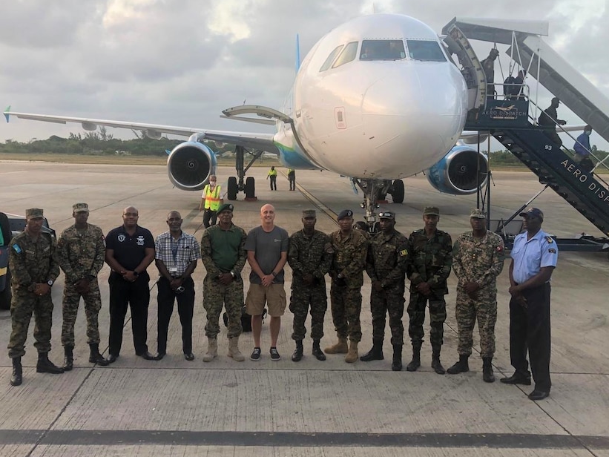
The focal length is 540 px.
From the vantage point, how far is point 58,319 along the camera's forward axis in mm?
6319

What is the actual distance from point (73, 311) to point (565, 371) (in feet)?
15.0

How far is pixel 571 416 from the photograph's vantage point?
4297 millimetres

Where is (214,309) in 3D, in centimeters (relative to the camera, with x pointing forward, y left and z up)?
(508, 84, -76)

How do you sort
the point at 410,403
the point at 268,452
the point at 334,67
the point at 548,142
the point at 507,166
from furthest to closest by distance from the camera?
the point at 507,166 > the point at 548,142 > the point at 334,67 > the point at 410,403 > the point at 268,452

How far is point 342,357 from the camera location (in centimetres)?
541

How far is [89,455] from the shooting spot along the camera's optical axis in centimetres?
347

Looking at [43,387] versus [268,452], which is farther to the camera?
[43,387]

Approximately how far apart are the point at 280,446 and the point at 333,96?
5.72 m

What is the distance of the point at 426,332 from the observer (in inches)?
242

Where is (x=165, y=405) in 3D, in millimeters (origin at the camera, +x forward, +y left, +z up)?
(4189, 1075, -1357)

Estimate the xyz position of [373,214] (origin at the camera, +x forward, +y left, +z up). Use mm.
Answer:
(8954, -1127, 244)

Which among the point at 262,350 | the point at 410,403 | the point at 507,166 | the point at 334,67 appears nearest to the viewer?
the point at 410,403

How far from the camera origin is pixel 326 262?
5140mm

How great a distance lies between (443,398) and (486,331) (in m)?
0.75

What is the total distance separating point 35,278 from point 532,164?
9.61m

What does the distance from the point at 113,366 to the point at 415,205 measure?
1665cm

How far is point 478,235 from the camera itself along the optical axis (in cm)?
494

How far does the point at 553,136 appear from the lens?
1094cm

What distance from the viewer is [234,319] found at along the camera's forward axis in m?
5.19

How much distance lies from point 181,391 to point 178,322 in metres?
1.94

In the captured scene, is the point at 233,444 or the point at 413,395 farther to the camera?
the point at 413,395

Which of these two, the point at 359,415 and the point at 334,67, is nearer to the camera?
the point at 359,415
